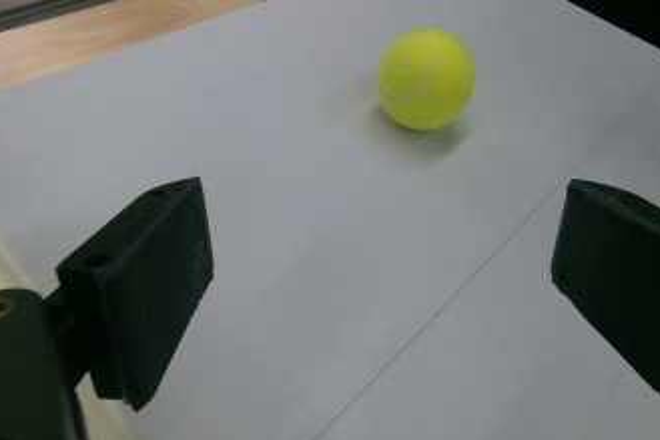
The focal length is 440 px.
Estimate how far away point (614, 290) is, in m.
0.085
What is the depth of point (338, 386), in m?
0.206
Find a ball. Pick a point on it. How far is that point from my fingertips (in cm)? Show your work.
Where the fingertips would meet: at (374, 222), depth ~ 10.8 cm
Ball: at (426, 79), depth ~ 27.3 cm
Forward = object depth - fingertip depth = 27.3 - 10.8 = 16.5 cm
Right of the fingertips ~ 4.0 cm
Down from the fingertips ~ -9.7 cm
Distance = sqrt(forward**2 + right**2 + down**2) = sqrt(16.5**2 + 4.0**2 + (-9.7)**2) = 19.6 cm
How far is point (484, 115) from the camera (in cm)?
34.3
